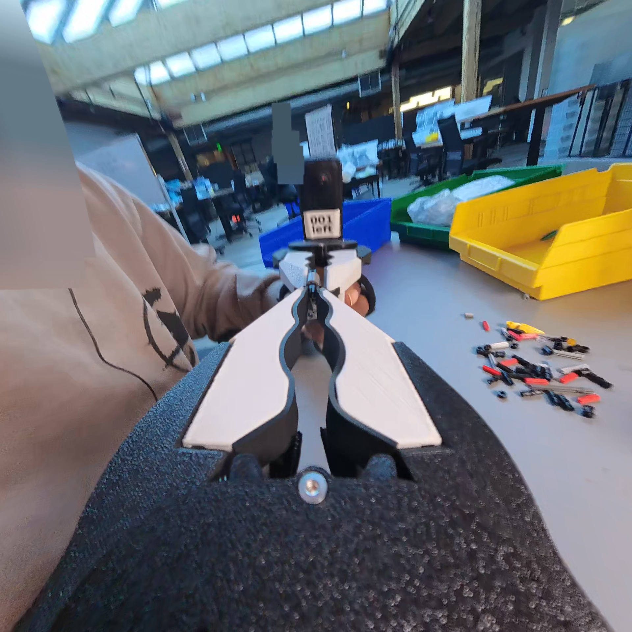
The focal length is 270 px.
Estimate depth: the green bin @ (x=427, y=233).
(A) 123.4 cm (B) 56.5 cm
B
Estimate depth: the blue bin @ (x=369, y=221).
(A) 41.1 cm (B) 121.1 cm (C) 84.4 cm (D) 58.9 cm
D
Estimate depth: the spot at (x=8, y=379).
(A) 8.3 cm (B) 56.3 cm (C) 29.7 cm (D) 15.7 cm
D
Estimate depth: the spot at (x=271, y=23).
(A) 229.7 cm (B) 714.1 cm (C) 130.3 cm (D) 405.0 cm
D
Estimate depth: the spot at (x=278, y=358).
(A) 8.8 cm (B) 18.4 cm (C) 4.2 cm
A
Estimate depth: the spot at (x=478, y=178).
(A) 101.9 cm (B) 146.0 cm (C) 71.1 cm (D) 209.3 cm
C
